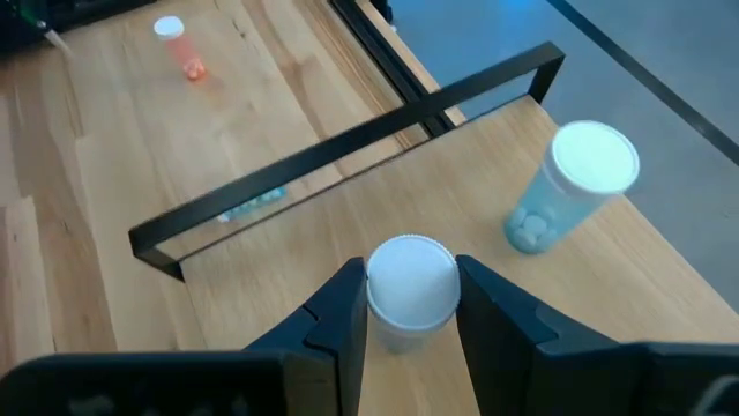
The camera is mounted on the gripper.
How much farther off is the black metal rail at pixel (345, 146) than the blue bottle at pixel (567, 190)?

~36 mm

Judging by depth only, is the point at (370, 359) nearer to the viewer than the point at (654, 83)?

yes

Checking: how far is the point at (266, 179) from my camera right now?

~145 mm

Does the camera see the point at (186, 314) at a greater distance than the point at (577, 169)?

yes

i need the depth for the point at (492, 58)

~1550 mm

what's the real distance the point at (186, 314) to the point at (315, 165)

~228 mm

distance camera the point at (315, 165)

~147 mm

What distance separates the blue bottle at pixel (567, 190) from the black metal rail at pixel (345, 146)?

~81 mm

